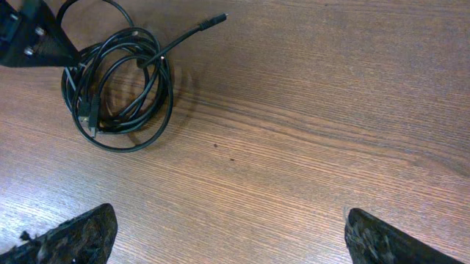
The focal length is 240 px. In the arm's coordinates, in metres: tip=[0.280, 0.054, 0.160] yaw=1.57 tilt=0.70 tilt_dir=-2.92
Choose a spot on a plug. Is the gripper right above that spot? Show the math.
Plug: pixel (216, 20)
Where the gripper would land: (261, 201)
Error right in the picture ~ -0.049 m
Error up in the picture ~ 0.218 m
Picture right, in the arm's axes = (cos(yaw), sin(yaw)) = (cos(1.57), sin(1.57)) = (0.001, 1.000)
Picture up, in the arm's axes = (-sin(yaw), cos(yaw)) = (-1.000, 0.001)
Move = error right * picture right + error up * picture up = -0.049 * (0.001, 1.000) + 0.218 * (-1.000, 0.001) = (-0.218, -0.049) m
New position = tip + move = (0.280, 0.054) + (-0.218, -0.049) = (0.062, 0.005) m
Distance to move = sqrt((-0.218)**2 + (-0.049)**2) = 0.223 m
Lined up (within 0.02 m)? 0.223 >= 0.02, so no
